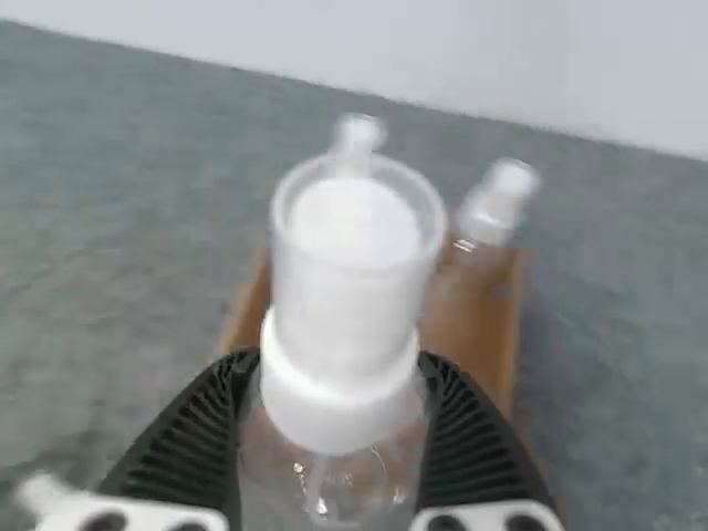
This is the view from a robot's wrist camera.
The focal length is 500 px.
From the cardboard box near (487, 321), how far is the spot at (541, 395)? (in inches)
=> 2.4 in
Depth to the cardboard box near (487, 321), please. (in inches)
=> 13.5 in
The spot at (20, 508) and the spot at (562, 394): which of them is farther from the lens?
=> The spot at (562, 394)
